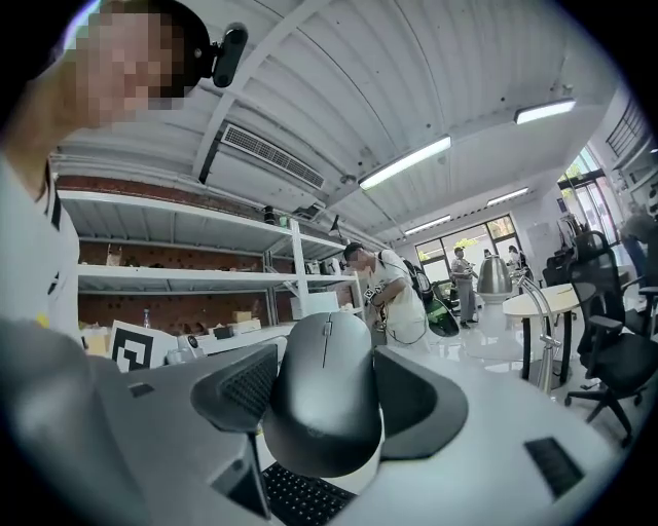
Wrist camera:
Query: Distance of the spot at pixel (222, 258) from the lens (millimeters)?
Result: 1463 millimeters.
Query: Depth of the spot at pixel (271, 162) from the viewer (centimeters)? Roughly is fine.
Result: 137 centimeters.
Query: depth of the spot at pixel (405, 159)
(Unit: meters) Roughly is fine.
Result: 1.45 meters.
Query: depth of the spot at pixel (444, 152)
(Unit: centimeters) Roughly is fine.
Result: 170 centimeters.
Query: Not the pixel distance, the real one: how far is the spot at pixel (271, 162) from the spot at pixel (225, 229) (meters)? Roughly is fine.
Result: 0.85 meters.
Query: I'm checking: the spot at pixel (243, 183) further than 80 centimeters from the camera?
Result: Yes.
